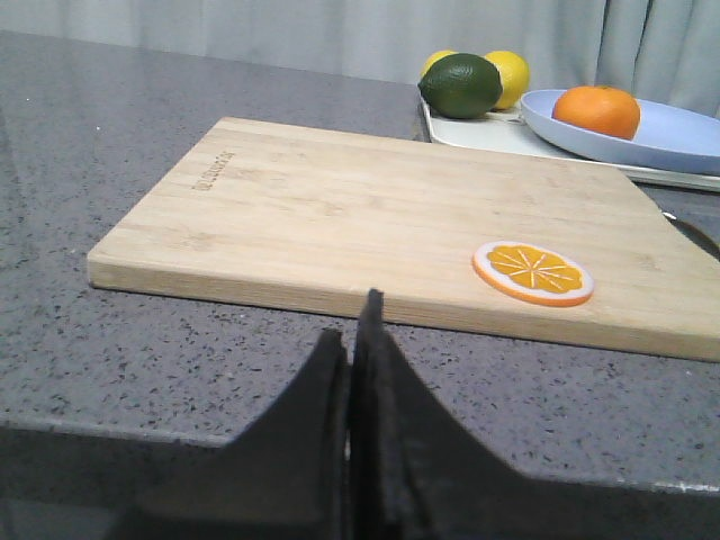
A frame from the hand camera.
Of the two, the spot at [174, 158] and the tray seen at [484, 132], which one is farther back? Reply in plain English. Checking the spot at [174, 158] against the tray seen at [484, 132], the farther from the camera turns out to be the tray seen at [484, 132].
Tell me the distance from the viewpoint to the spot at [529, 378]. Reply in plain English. The spot at [529, 378] sits 232 mm from the camera.
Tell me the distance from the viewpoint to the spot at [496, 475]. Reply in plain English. The camera sees the spot at [496, 475] at a depth of 69 mm.
